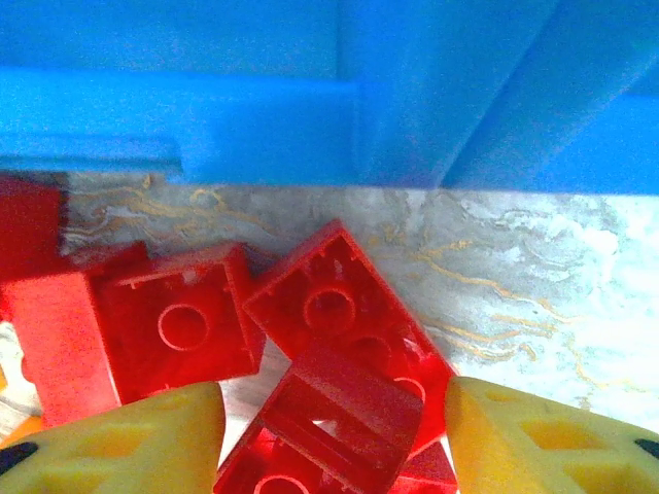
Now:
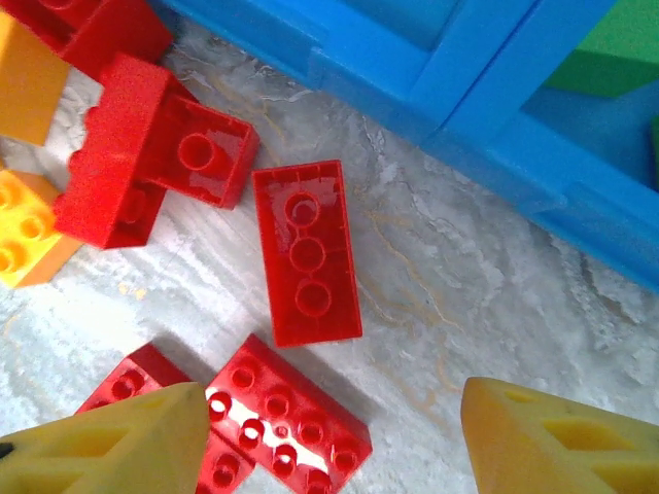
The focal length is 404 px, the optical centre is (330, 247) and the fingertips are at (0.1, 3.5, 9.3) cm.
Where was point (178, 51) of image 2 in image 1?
[75, 195]
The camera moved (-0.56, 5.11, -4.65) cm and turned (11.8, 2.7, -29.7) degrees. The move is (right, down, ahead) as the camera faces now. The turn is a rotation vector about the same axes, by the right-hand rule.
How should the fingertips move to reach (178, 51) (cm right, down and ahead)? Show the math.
Same point in image 1: (75, 195)
Lens distortion: small
With the camera's turn undone = (75, 195) rotated by (-11.8, -2.7, 29.7) degrees = (97, 151)
Shift in y = 151 - 51 = 100 px
Pixels from centre = 151 - 247 = -96 px
Depth = (focal length · move down - pixels from centre · move ahead) / shift = (404 · 5.11 - (-96) · (-4.65)) / 100 = (2064.44 - 446.4) / 100 = 1618.04 / 100 = 16.2 cm
Right of the camera = (x - centre x) · depth / focal length = (178 - 330) · 16.2 / 404 = -6.1 cm
Down from the camera = (y - centre y) · depth / focal length = (51 - 247) · 16.2 / 404 = -7.9 cm
Offset = (right, down, depth) - fingertips = (-6.1, -7.9, 16.2) - (0.1, 3.5, 9.3) = (-6.2, -11.4, 6.9) cm
Is that point where the fingertips would close? no
